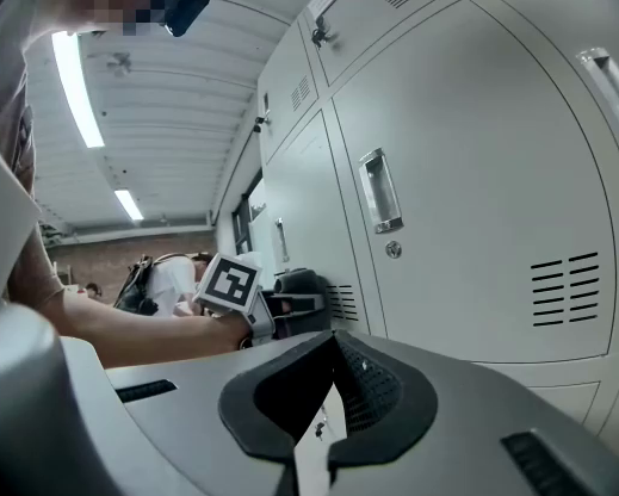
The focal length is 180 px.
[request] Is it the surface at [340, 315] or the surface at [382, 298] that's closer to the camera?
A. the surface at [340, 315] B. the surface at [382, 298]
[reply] B. the surface at [382, 298]
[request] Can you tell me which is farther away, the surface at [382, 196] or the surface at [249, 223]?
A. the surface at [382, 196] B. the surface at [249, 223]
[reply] B. the surface at [249, 223]
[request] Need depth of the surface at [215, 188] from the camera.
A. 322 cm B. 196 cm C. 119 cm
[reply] A. 322 cm
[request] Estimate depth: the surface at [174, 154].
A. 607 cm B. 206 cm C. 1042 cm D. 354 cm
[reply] B. 206 cm
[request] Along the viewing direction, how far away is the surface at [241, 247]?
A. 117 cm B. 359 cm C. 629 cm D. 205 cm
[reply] B. 359 cm
